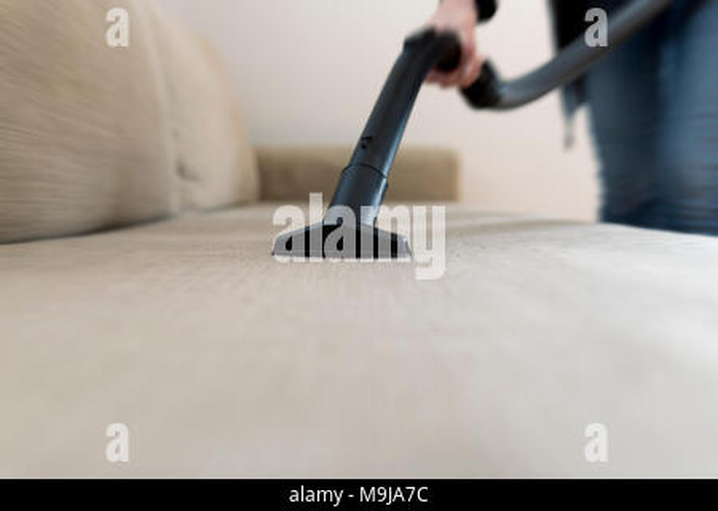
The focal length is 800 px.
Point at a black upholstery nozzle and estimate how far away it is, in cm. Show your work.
Position in the image: (374, 163)
Endpoints: (331, 256), (436, 32)
Apparent size = sqrt((436 - 331)^2 + (256 - 32)^2) = 247 px
Real size: about 25.5 cm
Distance from the camera = focal length * real size / apparent size = 800 * 25.5 / 247 = 82.6 cm
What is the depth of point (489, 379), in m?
0.549
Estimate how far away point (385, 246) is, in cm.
76.5
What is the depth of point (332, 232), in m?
0.774
